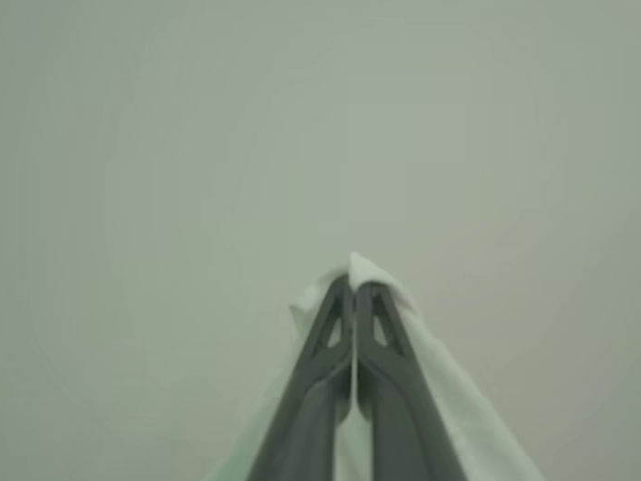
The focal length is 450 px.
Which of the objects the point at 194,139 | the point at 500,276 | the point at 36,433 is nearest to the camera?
the point at 36,433

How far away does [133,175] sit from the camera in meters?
0.325

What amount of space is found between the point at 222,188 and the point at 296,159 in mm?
61

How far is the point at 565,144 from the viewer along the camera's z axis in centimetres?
40.6

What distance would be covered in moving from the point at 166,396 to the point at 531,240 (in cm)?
33.5

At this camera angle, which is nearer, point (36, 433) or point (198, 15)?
point (36, 433)

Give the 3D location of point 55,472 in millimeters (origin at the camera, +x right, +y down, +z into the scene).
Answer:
(-156, 136, 254)

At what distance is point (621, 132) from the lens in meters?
0.409

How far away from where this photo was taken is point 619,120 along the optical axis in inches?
16.13

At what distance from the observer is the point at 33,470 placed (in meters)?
0.252

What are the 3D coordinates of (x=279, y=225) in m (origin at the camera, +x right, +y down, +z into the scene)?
(-0.031, -0.011, 0.348)

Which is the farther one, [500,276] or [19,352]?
[500,276]

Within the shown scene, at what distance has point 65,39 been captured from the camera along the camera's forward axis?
36.1 cm

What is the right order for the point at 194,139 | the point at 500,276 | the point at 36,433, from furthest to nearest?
the point at 500,276 > the point at 194,139 > the point at 36,433

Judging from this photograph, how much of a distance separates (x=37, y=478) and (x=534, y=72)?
1.612ft

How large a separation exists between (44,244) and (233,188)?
13.3cm

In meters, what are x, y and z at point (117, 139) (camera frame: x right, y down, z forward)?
(-0.145, -0.072, 0.332)

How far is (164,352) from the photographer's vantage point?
29.4 cm

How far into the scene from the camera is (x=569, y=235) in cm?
40.3

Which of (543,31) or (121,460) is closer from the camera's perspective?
(121,460)

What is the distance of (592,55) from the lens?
0.411 meters

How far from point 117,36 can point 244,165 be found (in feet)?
0.494

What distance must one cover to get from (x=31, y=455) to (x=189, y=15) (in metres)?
0.336
